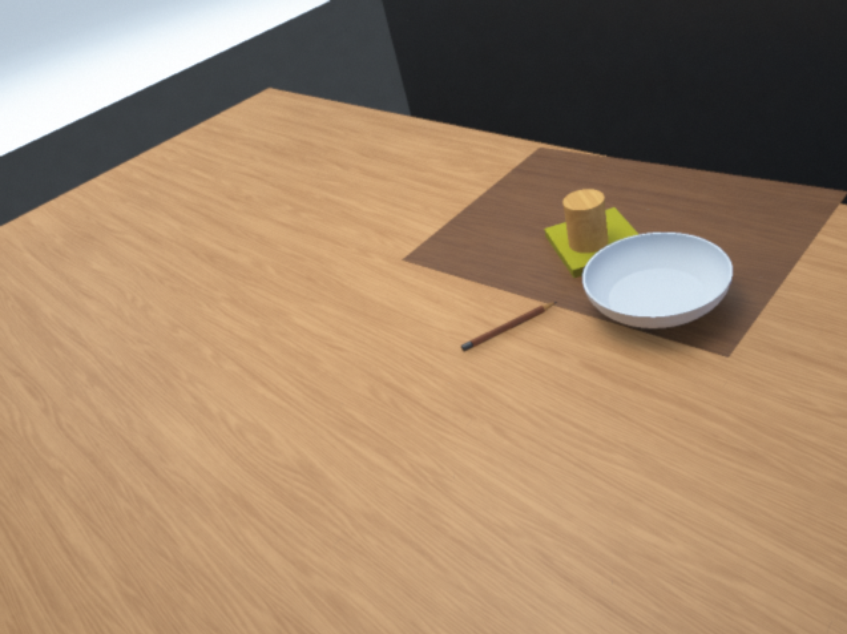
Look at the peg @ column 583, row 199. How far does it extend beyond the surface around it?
5 centimetres
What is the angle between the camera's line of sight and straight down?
54°
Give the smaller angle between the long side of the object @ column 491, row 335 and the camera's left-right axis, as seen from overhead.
25°
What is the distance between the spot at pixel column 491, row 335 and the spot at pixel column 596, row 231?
16 centimetres
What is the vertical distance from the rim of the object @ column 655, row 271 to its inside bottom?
3 centimetres
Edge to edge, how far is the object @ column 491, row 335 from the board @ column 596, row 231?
4 centimetres
